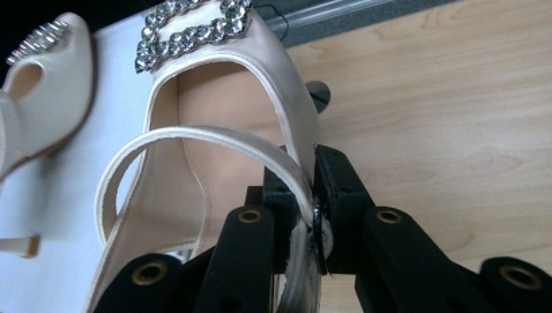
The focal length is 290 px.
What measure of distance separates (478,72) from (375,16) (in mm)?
852

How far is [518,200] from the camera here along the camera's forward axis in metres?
0.246

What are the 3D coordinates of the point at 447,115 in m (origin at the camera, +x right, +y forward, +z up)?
(0.169, 0.290, 0.041)

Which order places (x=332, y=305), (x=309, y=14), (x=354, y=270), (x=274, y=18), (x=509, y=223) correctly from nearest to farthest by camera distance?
(x=354, y=270)
(x=509, y=223)
(x=332, y=305)
(x=309, y=14)
(x=274, y=18)

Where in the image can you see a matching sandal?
(42, 97)

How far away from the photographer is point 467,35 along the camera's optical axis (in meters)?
0.305

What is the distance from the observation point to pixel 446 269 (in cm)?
5.6

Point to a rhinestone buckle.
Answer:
(200, 37)

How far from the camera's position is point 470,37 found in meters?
0.303

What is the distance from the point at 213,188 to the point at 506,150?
25.7cm

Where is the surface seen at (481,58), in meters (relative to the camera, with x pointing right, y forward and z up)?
(0.204, 0.292, 0.097)

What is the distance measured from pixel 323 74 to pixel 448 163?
17.4 centimetres

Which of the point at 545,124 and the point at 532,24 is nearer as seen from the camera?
the point at 545,124

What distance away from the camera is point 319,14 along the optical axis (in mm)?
1126

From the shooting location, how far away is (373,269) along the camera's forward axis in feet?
0.224

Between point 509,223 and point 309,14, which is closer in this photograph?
point 509,223

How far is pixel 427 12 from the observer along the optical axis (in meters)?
0.331

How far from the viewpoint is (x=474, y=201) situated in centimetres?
25.8

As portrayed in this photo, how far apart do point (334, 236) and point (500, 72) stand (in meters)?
0.303
